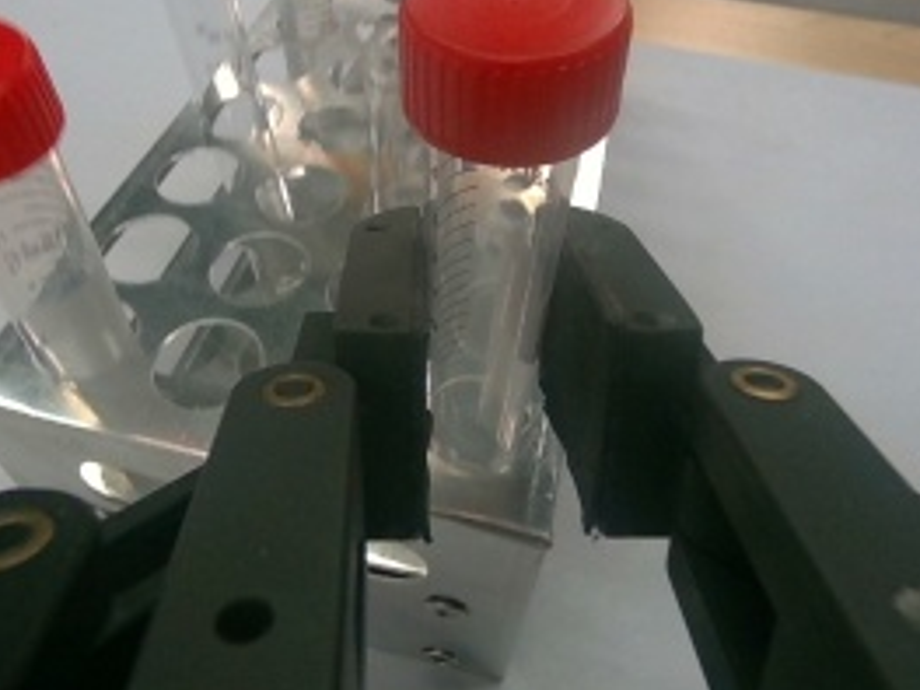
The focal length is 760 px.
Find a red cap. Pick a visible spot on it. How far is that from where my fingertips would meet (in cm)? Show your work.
Where the fingertips would meet: pixel (489, 324), depth ≈ 11.2 cm
Red cap: pixel (515, 12), depth ≈ 5.5 cm
Ahead = object depth - fingertip depth = 5.5 - 11.2 = -5.7 cm
Right of the fingertips ≈ -0.3 cm
Down from the fingertips ≈ -2.6 cm
Straight-line distance = sqrt(ahead^2 + right^2 + down^2) = sqrt((-5.7)^2 + (-0.3)^2 + (-2.6)^2) = 6.3 cm
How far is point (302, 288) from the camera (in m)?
0.143
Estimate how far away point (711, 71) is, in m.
0.337
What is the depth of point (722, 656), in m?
0.069
